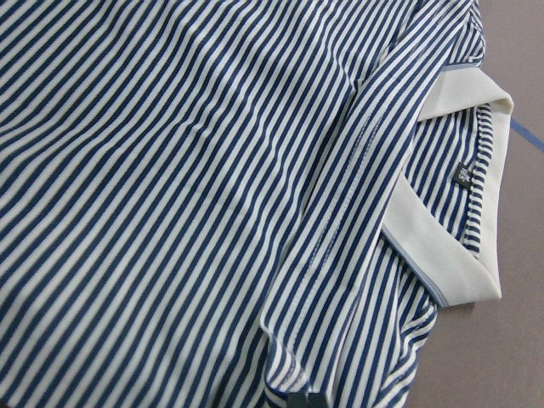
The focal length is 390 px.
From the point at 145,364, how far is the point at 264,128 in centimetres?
13.8

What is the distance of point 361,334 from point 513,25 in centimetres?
33.5

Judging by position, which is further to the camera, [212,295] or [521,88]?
[521,88]

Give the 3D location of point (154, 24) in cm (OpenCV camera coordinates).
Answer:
(-6.9, -10.3, 22.7)

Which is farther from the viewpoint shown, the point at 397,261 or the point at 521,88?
the point at 521,88

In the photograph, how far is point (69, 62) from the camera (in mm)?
204

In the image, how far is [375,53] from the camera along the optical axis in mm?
280

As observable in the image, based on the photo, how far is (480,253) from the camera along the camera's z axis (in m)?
0.239

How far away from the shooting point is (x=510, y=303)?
9.86 inches

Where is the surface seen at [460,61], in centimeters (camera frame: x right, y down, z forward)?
(14.7, -11.1, 30.8)

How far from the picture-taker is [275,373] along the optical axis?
0.562 feet

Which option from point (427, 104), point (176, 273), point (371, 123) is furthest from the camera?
point (427, 104)

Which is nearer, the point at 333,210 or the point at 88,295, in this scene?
the point at 88,295

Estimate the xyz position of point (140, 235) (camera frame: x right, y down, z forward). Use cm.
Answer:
(-6.2, 1.5, 18.4)

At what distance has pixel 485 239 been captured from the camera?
0.247 metres

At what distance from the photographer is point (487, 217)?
25.7 cm

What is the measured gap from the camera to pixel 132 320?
0.169 m

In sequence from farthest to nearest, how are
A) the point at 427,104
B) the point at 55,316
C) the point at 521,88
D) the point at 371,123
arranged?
1. the point at 521,88
2. the point at 427,104
3. the point at 371,123
4. the point at 55,316

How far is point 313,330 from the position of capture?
7.45 inches

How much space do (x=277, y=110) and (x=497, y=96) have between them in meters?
0.173

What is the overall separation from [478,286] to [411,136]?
0.312ft

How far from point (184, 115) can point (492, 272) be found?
20.1 cm

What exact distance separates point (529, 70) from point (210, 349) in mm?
358
